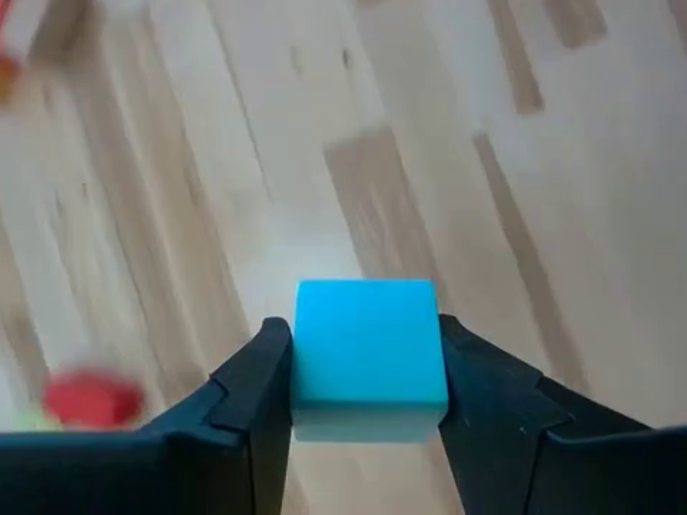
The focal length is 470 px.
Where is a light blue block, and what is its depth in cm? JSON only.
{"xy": [369, 384], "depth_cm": 8.8}
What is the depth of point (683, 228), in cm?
26.0
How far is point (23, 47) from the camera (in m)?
0.32
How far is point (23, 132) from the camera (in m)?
0.36
